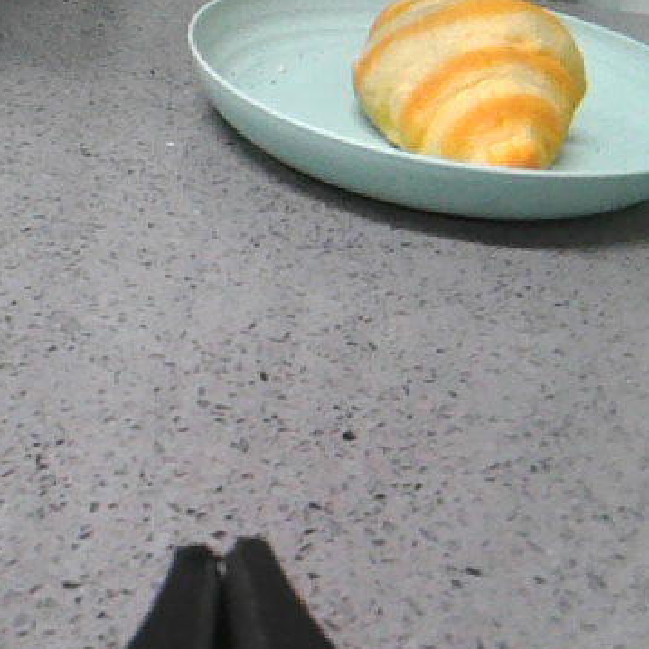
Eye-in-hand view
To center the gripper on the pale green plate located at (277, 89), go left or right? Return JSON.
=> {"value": "right"}
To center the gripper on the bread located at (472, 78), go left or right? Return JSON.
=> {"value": "right"}
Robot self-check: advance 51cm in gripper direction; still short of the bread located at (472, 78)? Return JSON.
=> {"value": false}
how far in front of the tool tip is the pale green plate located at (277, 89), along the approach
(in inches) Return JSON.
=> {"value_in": 11.1}
